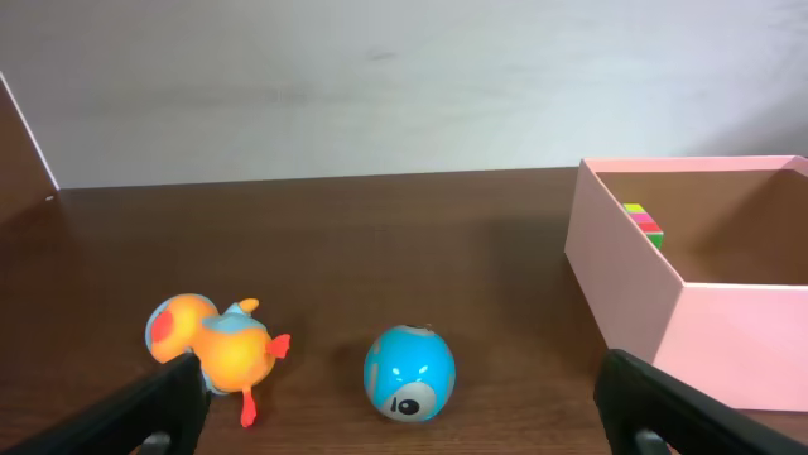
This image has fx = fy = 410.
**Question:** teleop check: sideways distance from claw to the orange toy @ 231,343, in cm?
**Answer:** I'd say 11.5 centimetres left.

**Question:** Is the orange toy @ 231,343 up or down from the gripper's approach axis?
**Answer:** Move down.

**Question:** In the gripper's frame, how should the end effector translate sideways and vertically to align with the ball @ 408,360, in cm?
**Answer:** The gripper should go 0.2 centimetres right and 10.6 centimetres down.

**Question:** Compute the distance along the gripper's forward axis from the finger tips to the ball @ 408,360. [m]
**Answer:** Close to 0.114 metres.

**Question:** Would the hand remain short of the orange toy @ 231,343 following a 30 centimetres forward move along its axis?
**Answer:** no

